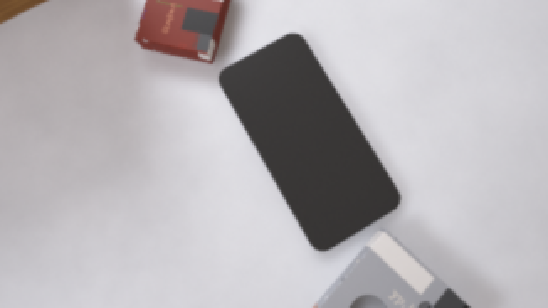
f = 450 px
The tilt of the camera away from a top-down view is 7°.
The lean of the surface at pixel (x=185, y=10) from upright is 90°.
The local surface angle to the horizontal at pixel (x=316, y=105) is 0°.
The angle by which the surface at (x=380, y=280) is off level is 0°.
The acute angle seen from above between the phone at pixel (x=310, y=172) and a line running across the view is 60°.
